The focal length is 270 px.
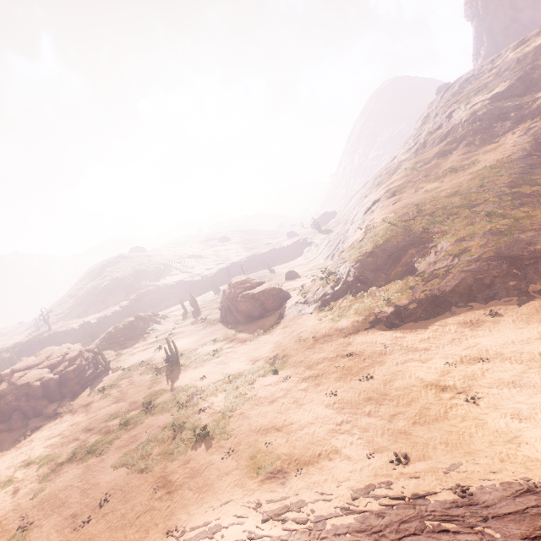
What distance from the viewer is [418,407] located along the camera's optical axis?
40.0 feet

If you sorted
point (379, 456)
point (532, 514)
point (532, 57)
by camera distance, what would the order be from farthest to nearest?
point (532, 57) → point (379, 456) → point (532, 514)

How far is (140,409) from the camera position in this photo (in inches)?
838

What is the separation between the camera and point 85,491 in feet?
47.6

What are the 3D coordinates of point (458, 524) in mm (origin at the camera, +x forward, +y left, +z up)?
(6422, -4465, -6031)

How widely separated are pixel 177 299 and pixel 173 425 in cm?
5791

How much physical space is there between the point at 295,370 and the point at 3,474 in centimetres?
2184

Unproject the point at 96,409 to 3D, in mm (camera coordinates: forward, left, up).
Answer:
(24000, 15413, -12337)

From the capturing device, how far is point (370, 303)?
21719 millimetres

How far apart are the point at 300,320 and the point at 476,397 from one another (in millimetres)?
15114

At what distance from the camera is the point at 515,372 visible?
40.0 ft

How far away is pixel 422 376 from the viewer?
1395 centimetres

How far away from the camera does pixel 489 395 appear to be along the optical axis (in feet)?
37.7

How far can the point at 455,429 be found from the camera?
10.5 metres

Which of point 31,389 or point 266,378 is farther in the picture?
point 31,389

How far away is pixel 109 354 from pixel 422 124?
74.2 m

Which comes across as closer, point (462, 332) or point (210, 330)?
point (462, 332)

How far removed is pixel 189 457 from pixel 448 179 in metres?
36.7

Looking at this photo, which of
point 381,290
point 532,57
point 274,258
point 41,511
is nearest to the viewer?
point 41,511

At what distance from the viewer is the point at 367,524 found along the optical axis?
24.2ft

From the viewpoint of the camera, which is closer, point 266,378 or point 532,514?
point 532,514

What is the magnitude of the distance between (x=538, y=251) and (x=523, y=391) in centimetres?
1155

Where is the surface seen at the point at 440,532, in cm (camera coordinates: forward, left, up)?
(627, -395, -608)
